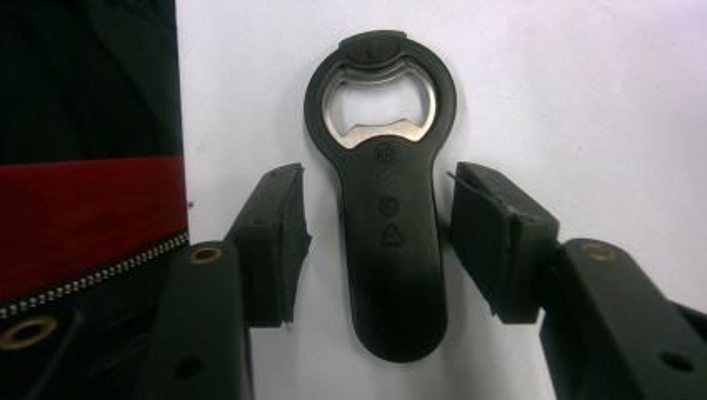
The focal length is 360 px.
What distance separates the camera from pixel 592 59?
11.0 cm

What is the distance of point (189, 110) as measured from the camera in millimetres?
123

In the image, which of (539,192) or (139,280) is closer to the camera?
(539,192)

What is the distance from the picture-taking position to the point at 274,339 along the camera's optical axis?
0.107 metres

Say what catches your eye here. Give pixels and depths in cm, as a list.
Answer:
- black bottle opener (387, 195): 10.0 cm

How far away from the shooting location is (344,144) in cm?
10.5

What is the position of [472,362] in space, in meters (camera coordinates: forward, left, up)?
(0.100, -0.033, -0.045)

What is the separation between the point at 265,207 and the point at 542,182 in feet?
0.262

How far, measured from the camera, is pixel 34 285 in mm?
121

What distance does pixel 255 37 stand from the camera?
125 mm

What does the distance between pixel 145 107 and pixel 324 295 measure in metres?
0.157

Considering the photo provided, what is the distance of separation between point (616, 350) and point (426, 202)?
57 millimetres

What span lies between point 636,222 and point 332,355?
3.70 inches

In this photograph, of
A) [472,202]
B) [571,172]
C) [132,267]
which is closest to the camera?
[472,202]

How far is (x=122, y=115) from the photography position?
0.183 metres

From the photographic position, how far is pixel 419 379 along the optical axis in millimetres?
101

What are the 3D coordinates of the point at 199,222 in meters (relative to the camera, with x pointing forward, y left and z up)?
(0.116, 0.049, -0.007)
